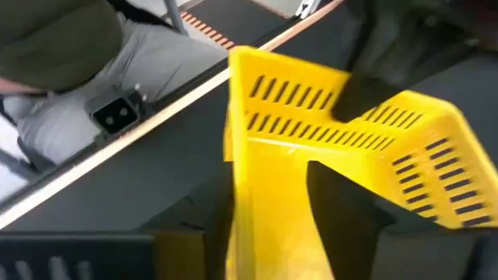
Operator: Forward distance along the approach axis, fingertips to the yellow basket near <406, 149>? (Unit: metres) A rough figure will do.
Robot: About 0.08 metres along the axis.
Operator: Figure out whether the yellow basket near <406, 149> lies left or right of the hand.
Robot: Should be right.
